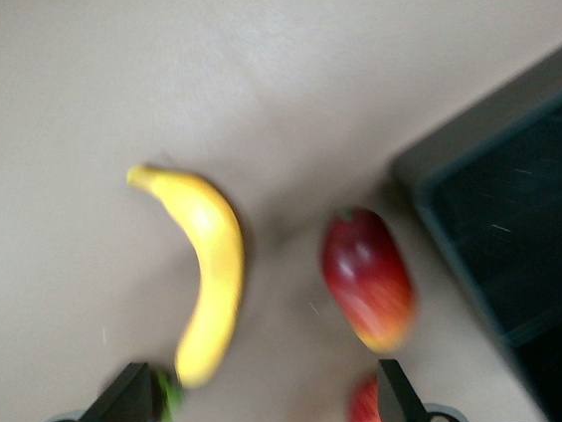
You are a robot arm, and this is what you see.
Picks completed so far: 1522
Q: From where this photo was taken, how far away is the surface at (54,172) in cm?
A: 30.3
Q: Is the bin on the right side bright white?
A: No, the bin on the right is dark, close to black.
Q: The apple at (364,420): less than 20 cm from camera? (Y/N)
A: N.
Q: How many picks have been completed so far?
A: So far, 1522 picks have been completed.
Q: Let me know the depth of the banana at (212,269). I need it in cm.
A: 29.2
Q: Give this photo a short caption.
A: Fruit and a dark bin on a plain surface
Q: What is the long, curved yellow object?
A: It looks like a banana.
